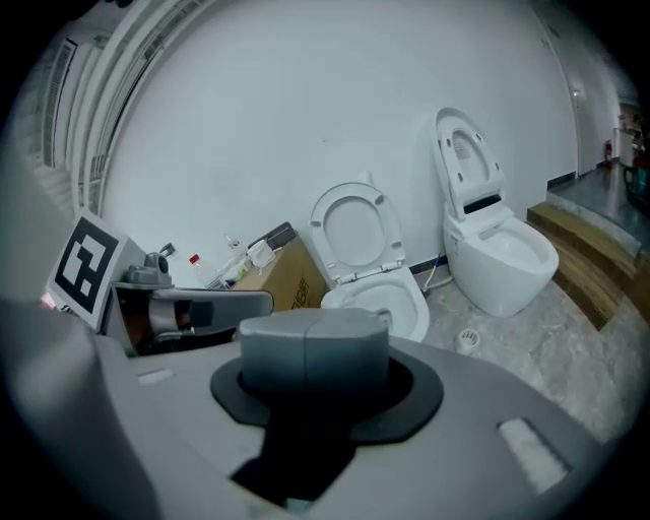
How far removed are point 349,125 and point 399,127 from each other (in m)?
0.263

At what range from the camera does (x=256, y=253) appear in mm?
661

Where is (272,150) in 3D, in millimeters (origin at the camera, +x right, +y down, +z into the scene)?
(-291, -569, 698)

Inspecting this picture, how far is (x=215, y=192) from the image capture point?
0.803m

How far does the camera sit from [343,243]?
647mm

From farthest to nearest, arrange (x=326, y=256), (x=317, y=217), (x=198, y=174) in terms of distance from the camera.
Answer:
(x=198, y=174), (x=326, y=256), (x=317, y=217)

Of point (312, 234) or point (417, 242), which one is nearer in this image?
point (312, 234)

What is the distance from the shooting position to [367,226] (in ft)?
1.979

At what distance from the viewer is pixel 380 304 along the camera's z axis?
715 millimetres

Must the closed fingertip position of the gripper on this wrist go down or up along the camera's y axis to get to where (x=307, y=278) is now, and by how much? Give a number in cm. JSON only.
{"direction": "down", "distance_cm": 7.3}

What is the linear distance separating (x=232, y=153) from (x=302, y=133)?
1.380 feet

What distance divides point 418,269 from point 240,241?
1.284 metres

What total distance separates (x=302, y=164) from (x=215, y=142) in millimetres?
558

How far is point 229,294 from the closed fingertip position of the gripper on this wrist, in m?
0.081

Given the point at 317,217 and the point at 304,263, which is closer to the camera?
the point at 317,217

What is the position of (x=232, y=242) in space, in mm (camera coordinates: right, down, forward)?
(-628, -99, 915)

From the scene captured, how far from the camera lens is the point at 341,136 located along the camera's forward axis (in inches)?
25.91

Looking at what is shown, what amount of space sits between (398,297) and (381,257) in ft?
0.659

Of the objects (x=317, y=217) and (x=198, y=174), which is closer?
(x=317, y=217)

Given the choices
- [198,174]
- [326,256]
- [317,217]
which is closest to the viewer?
[317,217]

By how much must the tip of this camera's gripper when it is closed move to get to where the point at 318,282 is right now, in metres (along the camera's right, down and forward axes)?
(-0.052, 0.119, 0.912)

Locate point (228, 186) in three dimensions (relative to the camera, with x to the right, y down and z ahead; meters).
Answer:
(-0.602, -0.431, 0.787)

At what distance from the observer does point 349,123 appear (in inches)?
24.50

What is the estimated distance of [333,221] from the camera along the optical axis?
61.4 cm

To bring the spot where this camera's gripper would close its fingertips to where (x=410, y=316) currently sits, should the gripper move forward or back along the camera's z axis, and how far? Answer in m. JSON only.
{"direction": "forward", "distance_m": 0.441}

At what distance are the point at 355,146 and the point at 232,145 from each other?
2.267 feet

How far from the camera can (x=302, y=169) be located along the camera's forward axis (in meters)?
0.744
